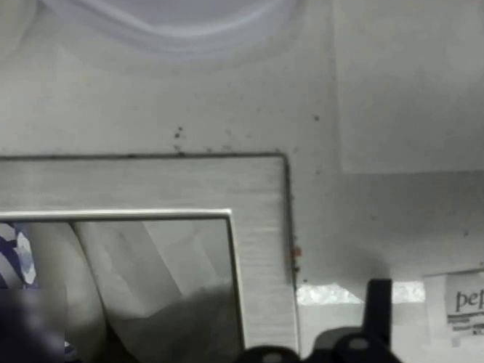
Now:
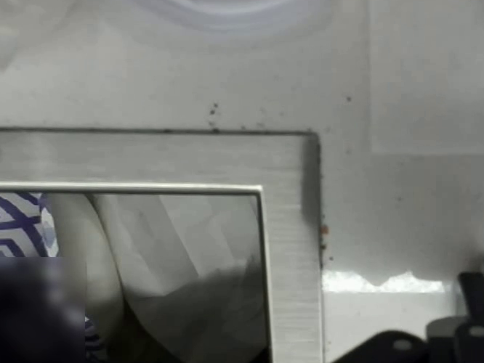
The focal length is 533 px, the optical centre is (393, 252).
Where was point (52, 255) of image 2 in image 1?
[30, 280]
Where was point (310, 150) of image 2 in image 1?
[279, 171]
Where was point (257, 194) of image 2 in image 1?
[226, 217]
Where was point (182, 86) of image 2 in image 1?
[144, 110]
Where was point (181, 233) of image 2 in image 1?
[163, 253]
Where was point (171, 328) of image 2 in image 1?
[156, 349]
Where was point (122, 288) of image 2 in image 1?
[104, 310]
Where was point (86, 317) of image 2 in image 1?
[66, 342]
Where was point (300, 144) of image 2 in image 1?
[269, 165]
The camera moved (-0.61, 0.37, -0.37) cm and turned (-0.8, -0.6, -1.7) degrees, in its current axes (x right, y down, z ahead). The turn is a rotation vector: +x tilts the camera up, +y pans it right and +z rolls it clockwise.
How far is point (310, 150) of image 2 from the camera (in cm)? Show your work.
Same point in image 1: (279, 171)
Lens distortion: small
With the camera's turn undone = (279, 171) rotated by (0.8, 0.6, 1.7) degrees = (287, 160)
Disparity in x = 287 - 310 = -23 px
Pixels from centre = 287 - 393 = -106 px
Depth = (focal length · move right - pixels from centre · move ahead) / disparity = (533 · (-0.61) - (-106) · (-0.37)) / (-23) = (-325.13 - 39.22) / (-23) = -364.35 / (-23) = 15.8 cm
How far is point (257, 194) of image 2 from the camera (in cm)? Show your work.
Same point in image 1: (226, 217)
Lens distortion: small
With the camera's turn undone = (226, 217) rotated by (0.8, 0.6, 1.7) degrees = (233, 205)
Disparity in x = 233 - 257 = -24 px
Pixels from centre = 233 - 393 = -160 px
Depth = (focal length · move right - pixels from centre · move ahead) / disparity = (533 · (-0.61) - (-160) · (-0.37)) / (-24) = (-325.13 - 59.2) / (-24) = -384.33 / (-24) = 16.0 cm
